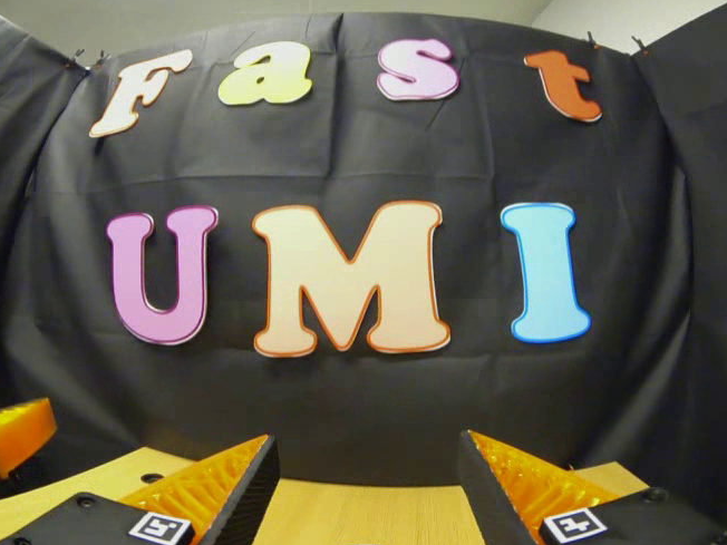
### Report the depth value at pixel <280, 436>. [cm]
about 62.5 cm

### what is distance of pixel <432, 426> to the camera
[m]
about 0.599 m

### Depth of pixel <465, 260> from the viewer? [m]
about 0.627 m

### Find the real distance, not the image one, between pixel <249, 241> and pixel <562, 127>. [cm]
about 75.1 cm

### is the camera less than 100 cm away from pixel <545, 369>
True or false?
true

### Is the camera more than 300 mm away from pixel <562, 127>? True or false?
true

